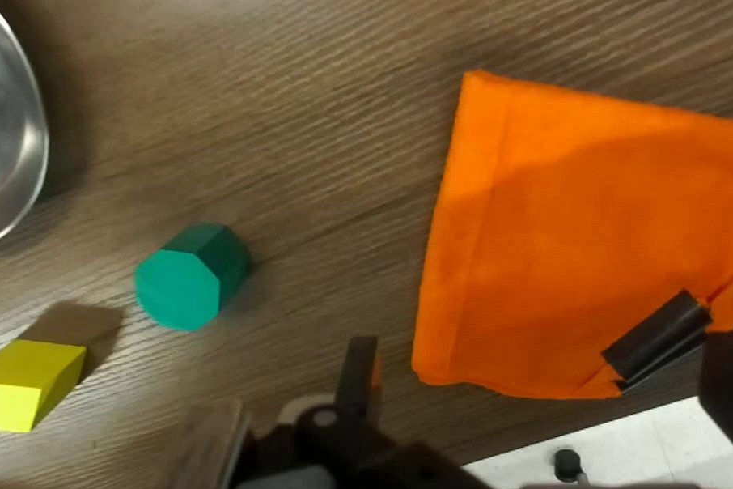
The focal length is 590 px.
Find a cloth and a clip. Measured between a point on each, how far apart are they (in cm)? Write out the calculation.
Cloth: pixel (591, 244), depth ≈ 29.5 cm
Clip: pixel (659, 336), depth ≈ 30.9 cm
Difference in the image plane ≈ 6.1 cm
Depth difference = 30.9 - 29.5 = 1.4 cm
Straight-line distance = √(difference in the image plane² + depth difference²) = √(6.1² + 1.4²) = 6.3 cm
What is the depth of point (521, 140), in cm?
26.8
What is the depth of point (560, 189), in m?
0.281
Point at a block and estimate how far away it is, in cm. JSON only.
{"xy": [17, 385], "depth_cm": 28.2}
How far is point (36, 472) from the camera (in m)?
0.370
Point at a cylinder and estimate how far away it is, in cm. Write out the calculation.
Position in the image: (187, 284)
Edges: (148, 316), (239, 238)
Apparent size = √((239 - 148)² + (316 - 238)²) = 120 px
Real size ≈ 5.7 cm
Distance from the camera = focal length · real size / apparent size = 590 · 5.7 / 120 = 28.0 cm
